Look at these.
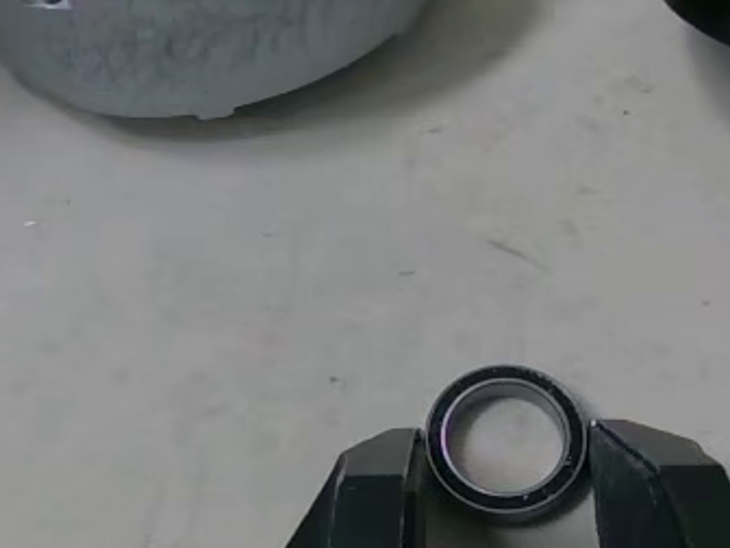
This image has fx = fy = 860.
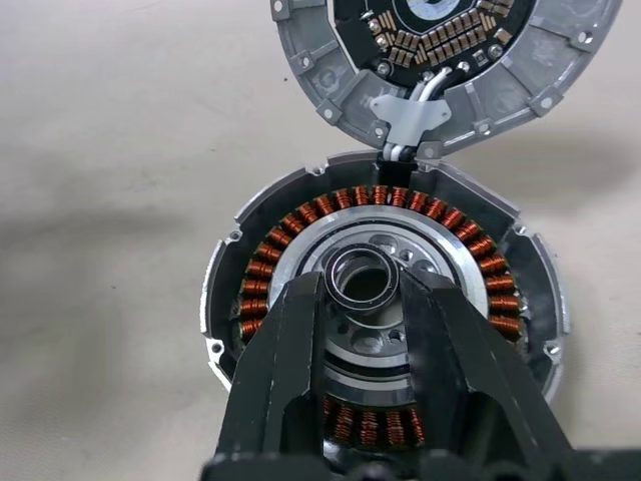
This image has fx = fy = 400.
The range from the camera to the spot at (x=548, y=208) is 5.6 inches.
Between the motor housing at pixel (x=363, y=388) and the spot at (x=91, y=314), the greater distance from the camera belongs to the spot at (x=91, y=314).
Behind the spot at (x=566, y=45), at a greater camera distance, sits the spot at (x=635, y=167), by 1.8 inches.
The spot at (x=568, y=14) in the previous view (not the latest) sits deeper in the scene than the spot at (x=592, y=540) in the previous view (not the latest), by 2.2 inches.
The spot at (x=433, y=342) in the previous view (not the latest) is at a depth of 4.8 inches.
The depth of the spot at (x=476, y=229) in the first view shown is 5.2 inches.
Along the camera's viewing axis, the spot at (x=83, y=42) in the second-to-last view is 5.3 inches out.
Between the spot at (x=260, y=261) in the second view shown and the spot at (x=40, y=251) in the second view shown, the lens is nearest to the spot at (x=260, y=261) in the second view shown.
